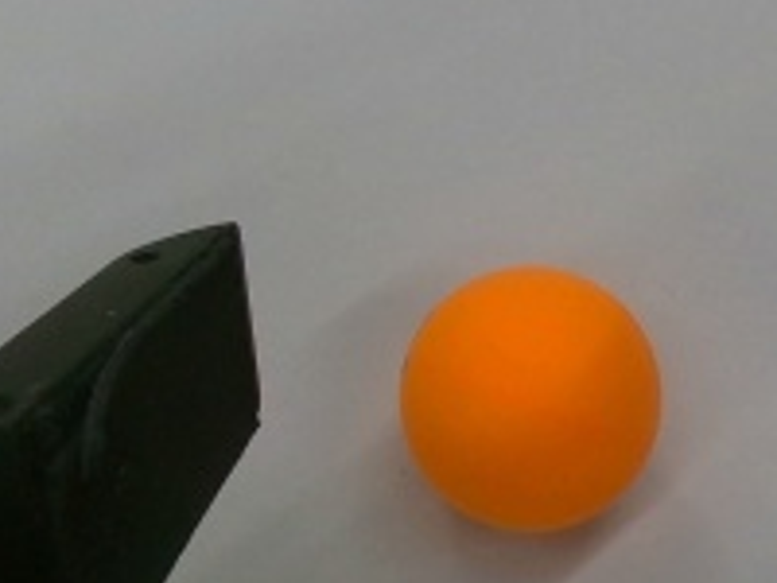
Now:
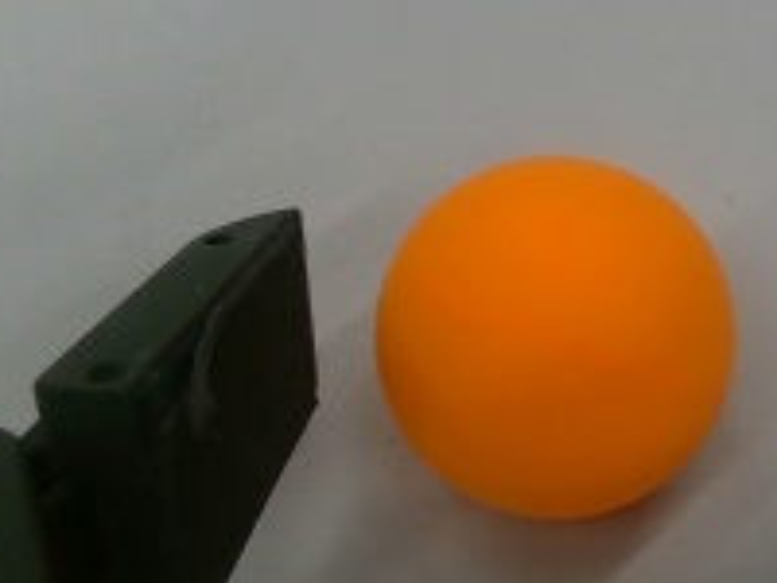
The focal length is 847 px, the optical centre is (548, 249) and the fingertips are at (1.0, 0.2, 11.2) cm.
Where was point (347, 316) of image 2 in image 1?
[370, 373]
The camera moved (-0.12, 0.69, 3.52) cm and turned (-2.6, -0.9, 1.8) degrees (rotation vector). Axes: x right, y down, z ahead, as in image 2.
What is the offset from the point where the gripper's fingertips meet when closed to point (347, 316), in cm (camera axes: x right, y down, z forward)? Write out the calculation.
Match in image 1: (370, 373)
Lens distortion: small
With the camera's turn undone = (370, 373) rotated by (2.6, 0.9, -1.8) degrees = (388, 339)
Disparity in x = 388 - 347 = 41 px
Pixels from centre = 388 - 548 = -160 px
Depth = (focal length · move right - pixels from centre · move ahead) / disparity = (847 · (-0.12) - (-160) · 3.52) / 41 = (-101.64 - (-563.2)) / 41 = 461.56 / 41 = 11.3 cm
Right of the camera = (x - centre x) · depth / focal length = (347 - 548) · 11.3 / 847 = -2.7 cm
Down from the camera = (y - centre y) · depth / focal length = (316 - 249) · 11.3 / 847 = 0.9 cm
From the fingertips = (right, down, depth) - fingertips = (-2.7, 0.9, 11.3) - (1.0, 0.2, 11.2) = (-3.7, 0.7, 0.1) cm
If I closed now, would that point be between the fingertips? maybe
